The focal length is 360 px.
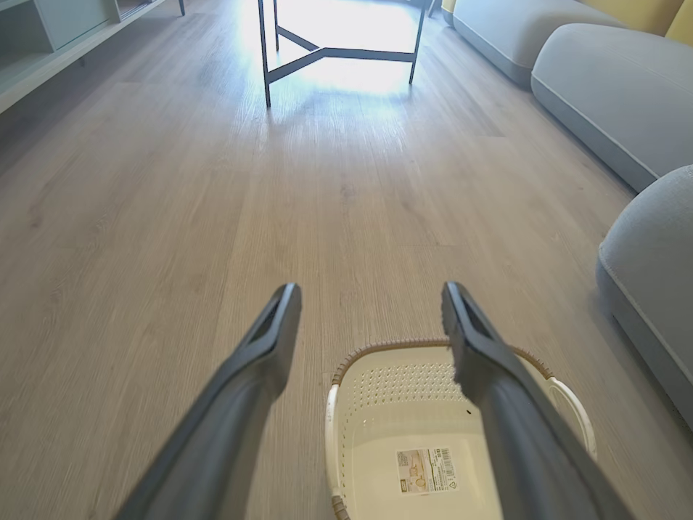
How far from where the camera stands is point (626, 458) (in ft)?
1.724

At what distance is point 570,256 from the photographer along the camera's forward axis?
0.855 m

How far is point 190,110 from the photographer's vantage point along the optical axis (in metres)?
1.281

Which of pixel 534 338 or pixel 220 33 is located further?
pixel 220 33

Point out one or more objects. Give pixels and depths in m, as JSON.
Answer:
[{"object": "wood floor", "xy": [138, 215], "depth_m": 0.894}]

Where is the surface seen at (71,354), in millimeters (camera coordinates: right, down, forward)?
(-468, 161, 643)

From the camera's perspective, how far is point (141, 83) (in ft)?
4.692

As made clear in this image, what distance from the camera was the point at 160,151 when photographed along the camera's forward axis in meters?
1.092

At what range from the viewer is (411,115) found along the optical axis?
1376 mm

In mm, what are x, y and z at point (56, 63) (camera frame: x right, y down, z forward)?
(-846, -574, 1062)

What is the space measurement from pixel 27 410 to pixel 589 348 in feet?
3.209

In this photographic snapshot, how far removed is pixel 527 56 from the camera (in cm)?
160.1

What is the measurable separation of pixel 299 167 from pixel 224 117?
0.404m

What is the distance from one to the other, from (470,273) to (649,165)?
28.56 inches

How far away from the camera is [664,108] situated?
35.81 inches

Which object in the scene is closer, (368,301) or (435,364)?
(435,364)

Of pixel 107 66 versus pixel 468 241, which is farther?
pixel 107 66

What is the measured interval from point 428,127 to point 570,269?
2.500ft
